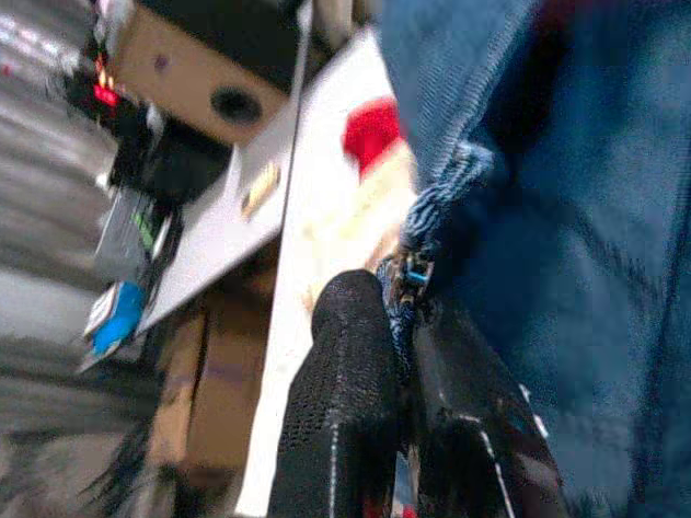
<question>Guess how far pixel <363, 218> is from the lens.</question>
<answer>0.564 m</answer>
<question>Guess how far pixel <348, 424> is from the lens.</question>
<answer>0.057 m</answer>
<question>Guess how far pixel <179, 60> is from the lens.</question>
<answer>0.881 m</answer>
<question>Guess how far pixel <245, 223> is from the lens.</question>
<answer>0.937 m</answer>
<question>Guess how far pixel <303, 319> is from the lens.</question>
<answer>0.619 m</answer>
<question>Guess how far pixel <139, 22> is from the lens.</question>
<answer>0.819 m</answer>
